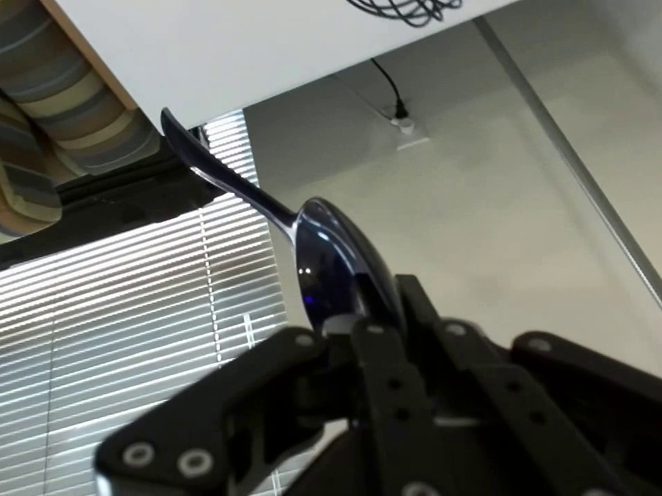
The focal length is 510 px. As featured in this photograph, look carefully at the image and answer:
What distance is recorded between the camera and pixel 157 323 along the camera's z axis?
1057mm

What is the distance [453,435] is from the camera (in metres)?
0.094

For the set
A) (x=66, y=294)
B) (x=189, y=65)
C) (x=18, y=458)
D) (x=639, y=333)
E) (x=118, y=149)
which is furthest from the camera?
(x=66, y=294)

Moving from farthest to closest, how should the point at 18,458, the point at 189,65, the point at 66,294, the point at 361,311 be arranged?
the point at 66,294, the point at 18,458, the point at 189,65, the point at 361,311

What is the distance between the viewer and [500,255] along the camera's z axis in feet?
3.010

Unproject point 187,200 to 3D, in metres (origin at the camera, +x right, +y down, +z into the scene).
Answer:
(-0.323, -0.106, 1.117)

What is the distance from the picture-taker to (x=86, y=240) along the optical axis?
3.798 ft

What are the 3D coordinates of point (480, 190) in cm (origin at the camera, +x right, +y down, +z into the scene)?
(28.3, -11.0, 98.5)

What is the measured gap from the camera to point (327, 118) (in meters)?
1.161

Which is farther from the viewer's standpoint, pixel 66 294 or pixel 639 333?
pixel 66 294

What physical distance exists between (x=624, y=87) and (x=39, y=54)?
1002 millimetres

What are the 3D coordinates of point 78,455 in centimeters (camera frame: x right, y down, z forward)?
(-49.7, 40.9, 96.4)

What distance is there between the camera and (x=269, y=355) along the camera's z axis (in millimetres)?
112

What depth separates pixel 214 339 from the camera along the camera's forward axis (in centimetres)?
101.2

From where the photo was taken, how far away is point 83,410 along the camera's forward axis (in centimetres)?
100.4

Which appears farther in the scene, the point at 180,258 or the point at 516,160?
the point at 180,258

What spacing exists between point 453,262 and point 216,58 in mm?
559

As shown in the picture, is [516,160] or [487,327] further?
[516,160]

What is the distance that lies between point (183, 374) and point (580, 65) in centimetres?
101.2

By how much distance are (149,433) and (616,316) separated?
0.879m

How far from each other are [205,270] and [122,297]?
0.201 metres

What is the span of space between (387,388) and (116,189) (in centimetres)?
104.3

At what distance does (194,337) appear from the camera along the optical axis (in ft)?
3.359
